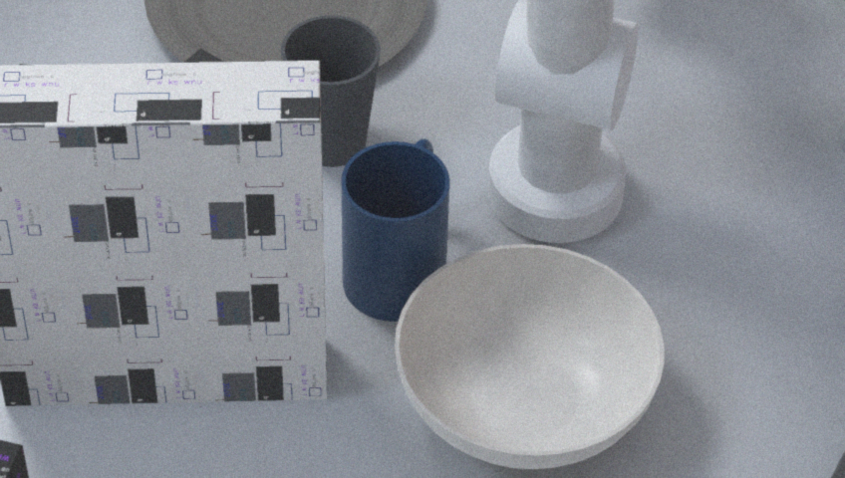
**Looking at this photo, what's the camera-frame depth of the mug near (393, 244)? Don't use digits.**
one hundred fifty-nine centimetres

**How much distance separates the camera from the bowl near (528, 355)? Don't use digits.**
one hundred sixty-three centimetres

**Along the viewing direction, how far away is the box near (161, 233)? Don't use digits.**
one hundred forty-six centimetres

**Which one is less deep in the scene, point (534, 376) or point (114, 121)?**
point (114, 121)

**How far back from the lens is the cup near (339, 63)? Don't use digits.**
one hundred seventy-four centimetres

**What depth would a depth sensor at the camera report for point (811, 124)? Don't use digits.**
one hundred seventy-nine centimetres

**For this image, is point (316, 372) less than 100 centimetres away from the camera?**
no

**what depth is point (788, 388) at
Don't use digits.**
one hundred sixty-two centimetres

